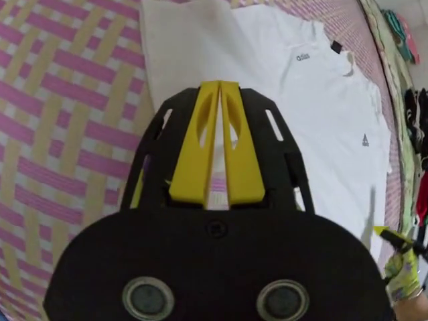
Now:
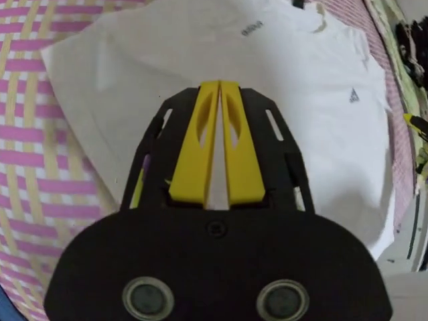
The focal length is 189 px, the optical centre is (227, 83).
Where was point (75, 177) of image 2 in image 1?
[132, 134]
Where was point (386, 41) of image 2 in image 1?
[395, 103]
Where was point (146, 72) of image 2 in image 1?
[223, 61]
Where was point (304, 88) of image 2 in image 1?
[332, 120]
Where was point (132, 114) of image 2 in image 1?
hidden
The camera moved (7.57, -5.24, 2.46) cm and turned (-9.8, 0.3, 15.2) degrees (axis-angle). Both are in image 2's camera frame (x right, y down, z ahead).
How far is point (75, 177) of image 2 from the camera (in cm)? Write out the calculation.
Same point in image 1: (132, 134)
Lens distortion: too large to triangulate
Depth by eye ≈ 13.7 cm
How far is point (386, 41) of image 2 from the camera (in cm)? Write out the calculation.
Same point in image 1: (395, 103)
Lens distortion: too large to triangulate
Depth by eye ≈ 74.3 cm
